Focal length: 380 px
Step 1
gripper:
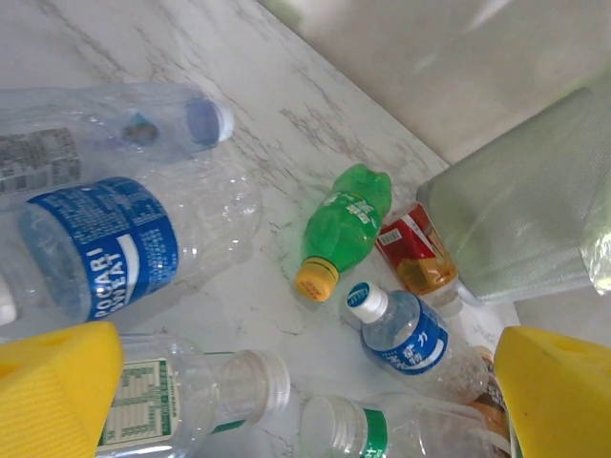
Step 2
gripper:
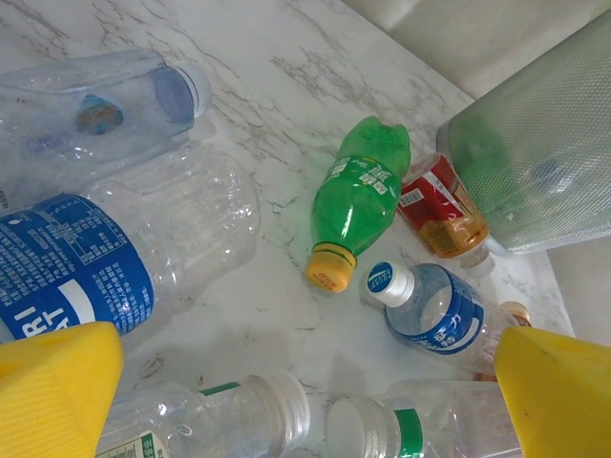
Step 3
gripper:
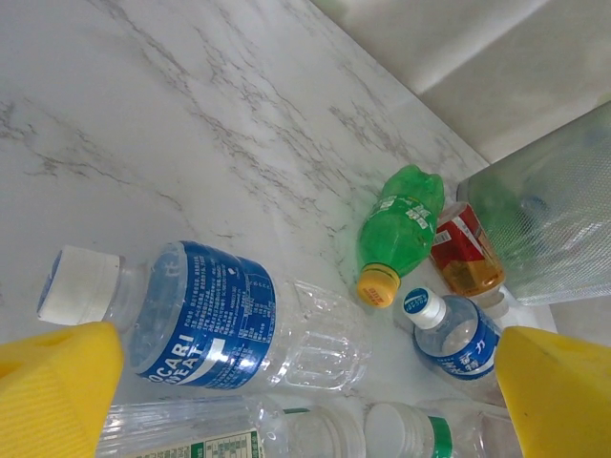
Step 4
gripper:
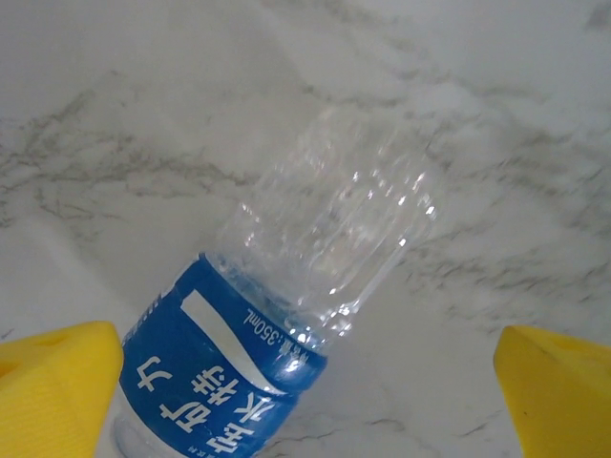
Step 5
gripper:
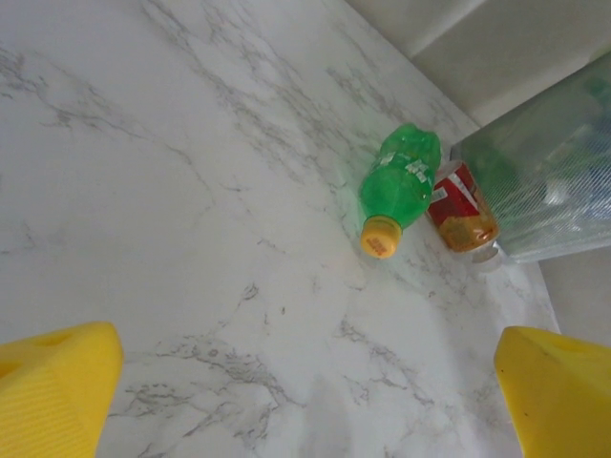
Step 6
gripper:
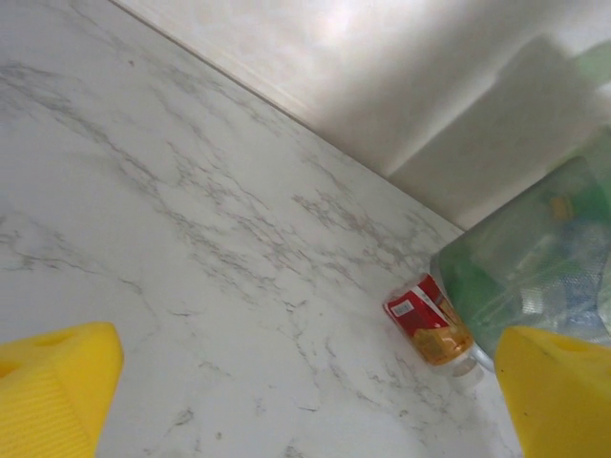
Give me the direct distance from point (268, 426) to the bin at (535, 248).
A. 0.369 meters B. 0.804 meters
A
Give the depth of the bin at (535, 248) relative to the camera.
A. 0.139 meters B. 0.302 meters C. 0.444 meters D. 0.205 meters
C
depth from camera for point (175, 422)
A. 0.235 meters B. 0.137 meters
A
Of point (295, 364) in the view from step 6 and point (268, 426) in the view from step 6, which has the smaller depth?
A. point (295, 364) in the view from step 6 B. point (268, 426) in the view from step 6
B
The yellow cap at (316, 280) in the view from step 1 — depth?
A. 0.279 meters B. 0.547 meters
A
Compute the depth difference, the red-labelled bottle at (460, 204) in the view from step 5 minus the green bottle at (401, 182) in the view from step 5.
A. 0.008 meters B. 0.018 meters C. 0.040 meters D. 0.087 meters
D
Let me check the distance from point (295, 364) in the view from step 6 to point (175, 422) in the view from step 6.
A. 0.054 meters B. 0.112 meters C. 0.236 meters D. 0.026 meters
B
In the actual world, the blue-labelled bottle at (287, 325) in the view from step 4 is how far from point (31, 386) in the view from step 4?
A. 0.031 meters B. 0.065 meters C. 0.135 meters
B
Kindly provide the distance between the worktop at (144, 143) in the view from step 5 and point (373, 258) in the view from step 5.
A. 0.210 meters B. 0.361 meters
A
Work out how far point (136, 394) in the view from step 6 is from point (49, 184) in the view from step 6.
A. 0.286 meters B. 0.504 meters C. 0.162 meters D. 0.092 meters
C
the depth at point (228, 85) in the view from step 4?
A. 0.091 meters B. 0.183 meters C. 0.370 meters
B
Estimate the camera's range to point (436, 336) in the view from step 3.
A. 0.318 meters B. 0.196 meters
A
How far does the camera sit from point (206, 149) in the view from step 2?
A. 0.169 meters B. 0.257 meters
B
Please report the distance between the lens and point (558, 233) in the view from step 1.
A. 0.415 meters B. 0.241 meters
A
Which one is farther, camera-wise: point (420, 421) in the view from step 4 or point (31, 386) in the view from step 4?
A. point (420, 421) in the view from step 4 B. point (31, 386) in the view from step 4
A
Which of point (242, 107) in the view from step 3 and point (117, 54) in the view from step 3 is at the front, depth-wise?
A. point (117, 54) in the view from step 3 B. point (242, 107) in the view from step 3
A
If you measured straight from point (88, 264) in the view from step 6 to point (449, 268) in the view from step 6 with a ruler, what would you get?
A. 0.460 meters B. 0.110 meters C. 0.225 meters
A
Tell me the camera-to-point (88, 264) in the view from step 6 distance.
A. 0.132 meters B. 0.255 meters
B
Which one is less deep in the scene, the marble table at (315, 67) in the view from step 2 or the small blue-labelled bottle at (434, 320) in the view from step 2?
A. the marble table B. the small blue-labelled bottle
B
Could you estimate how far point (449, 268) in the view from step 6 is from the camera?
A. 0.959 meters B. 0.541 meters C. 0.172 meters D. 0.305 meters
B
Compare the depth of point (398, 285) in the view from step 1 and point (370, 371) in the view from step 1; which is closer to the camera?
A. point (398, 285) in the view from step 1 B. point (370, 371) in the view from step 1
B
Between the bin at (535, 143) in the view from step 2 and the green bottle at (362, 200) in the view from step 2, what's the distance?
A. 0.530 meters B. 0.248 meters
B
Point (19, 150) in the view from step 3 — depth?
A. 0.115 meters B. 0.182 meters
B
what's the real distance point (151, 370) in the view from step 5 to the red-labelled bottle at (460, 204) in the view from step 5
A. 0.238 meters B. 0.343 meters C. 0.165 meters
B
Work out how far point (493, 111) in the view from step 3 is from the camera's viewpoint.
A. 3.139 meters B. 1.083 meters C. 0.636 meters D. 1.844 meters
C
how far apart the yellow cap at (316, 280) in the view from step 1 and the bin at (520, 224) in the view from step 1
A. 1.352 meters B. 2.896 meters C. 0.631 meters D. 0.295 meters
D
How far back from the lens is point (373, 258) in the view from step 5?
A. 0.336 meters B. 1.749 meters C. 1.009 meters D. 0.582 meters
A
